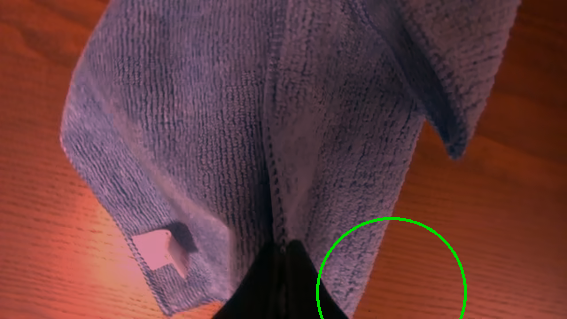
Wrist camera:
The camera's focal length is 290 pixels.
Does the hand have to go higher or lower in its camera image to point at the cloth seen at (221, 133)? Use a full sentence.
For the fingers to point right at the cloth seen at (221, 133), the wrist-cam view says move up.
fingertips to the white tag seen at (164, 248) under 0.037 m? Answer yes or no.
no
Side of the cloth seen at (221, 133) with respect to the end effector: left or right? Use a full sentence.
The side of the gripper that the cloth seen at (221, 133) is on is the left.
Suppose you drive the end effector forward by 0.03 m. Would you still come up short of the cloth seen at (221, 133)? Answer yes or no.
yes
